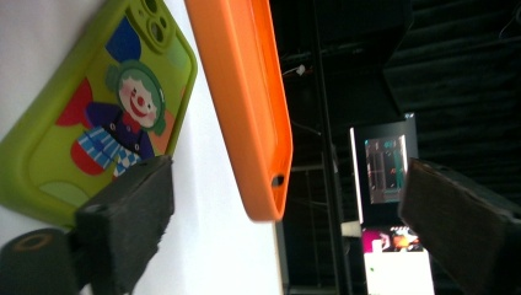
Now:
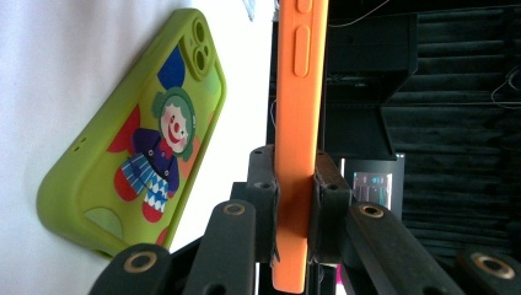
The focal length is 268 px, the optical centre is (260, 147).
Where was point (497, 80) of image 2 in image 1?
[502, 19]
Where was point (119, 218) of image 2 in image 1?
[85, 191]
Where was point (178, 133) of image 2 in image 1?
[144, 107]
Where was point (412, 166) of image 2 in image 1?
[424, 124]
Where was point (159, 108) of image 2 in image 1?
[114, 82]
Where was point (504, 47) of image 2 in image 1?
out of view
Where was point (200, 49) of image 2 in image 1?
[155, 21]
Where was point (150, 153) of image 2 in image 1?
[112, 126]
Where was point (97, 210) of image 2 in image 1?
[55, 184]
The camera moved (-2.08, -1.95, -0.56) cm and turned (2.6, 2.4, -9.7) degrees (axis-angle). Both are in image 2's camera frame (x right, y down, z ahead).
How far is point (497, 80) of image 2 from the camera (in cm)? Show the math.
Same point in image 1: (502, 19)
Lens distortion: small
With the camera's turn undone = (502, 19) rotated by (-2.6, -2.4, 9.7) degrees = (495, 77)
Parallax in y = 77 - 80 = -3 px, too small to triangulate
Depth by eye: about 166.5 cm
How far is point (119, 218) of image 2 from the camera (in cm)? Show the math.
Same point in image 1: (85, 191)
Lens distortion: small
With the camera's turn undone = (85, 191) rotated by (-2.6, -2.4, 9.7) degrees = (61, 173)
Parallax in x = 61 - 119 = -58 px
Pixels from centre = 61 - 260 = -199 px
Depth = (focal length * move right - pixels from centre * move ahead) / parallax = (268 * (-2.08) - (-199) * (-0.56)) / (-58) = (-557.44 - 111.44) / (-58) = -668.88 / (-58) = 11.5 cm
